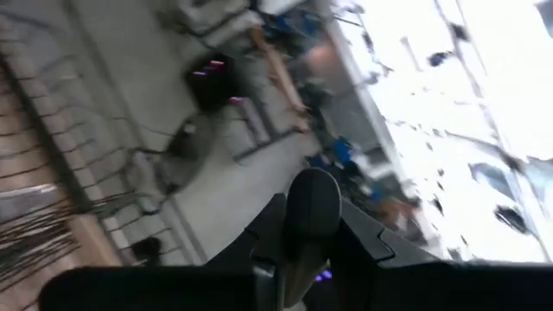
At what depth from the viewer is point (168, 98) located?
2469 millimetres

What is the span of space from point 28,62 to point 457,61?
335.6 centimetres

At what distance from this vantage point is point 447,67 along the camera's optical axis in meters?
2.957

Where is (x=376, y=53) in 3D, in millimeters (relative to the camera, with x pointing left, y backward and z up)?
(-1166, -3485, 1260)

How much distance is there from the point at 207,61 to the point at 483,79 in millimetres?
2751

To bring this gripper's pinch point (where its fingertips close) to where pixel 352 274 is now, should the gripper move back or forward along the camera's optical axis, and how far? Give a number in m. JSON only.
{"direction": "back", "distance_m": 0.038}

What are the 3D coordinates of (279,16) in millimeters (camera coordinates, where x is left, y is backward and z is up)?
(36, -3424, 1693)

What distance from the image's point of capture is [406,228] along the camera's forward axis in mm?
3552

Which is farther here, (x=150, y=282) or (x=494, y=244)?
(x=494, y=244)

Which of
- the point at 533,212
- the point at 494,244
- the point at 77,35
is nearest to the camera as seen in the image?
the point at 77,35

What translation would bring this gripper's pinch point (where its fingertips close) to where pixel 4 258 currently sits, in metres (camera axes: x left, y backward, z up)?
(0.306, -0.188, -0.092)

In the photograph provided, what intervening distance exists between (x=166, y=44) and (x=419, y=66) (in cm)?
280.5

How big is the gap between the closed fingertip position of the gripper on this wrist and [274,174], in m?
3.831

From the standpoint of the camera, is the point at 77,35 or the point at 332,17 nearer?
the point at 77,35

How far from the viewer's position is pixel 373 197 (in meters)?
3.689

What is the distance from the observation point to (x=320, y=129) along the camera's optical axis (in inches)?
146.43

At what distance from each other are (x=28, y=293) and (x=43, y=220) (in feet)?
0.270

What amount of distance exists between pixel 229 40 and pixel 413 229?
3211mm

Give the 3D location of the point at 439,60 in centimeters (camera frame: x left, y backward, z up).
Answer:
(-169.2, -301.1, 102.7)

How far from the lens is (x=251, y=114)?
3207 mm

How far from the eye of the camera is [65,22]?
170.7 cm

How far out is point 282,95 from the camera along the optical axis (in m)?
3.118

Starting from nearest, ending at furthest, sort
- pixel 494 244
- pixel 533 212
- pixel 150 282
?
pixel 150 282
pixel 533 212
pixel 494 244

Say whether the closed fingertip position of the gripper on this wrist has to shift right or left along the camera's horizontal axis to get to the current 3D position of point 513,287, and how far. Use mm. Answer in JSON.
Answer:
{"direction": "right", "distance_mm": 19}

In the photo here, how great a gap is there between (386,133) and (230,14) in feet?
7.911

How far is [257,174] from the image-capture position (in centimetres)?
374.2

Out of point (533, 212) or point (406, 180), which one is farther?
point (406, 180)
